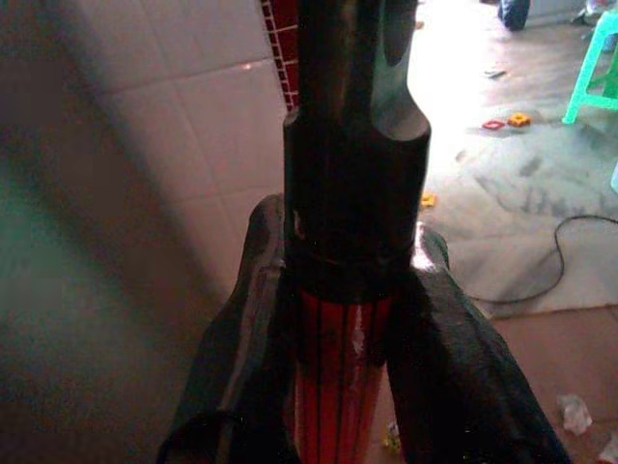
How far is the spot at pixel (220,36) from me, looking through this camera (inches)? Number only.
24.6
How far is the spot at pixel (181,170) from me, looking through this camera (inches)? Number only.
31.4
How far is the spot at pixel (560,276) from me, looking through this camera (inches)? Number only.
42.9
How far is the spot at pixel (86,18) from me, looking through this camera (inches)? Number only.
24.3
How far is the spot at pixel (595,272) from me, looking through this camera (inches)? Number only.
42.4
How far is the spot at pixel (358,231) from me, looking through this camera (inches)? Number only.
2.4
What distance is the spot at pixel (519,227) from the camera at (inches)? Number only.
50.4
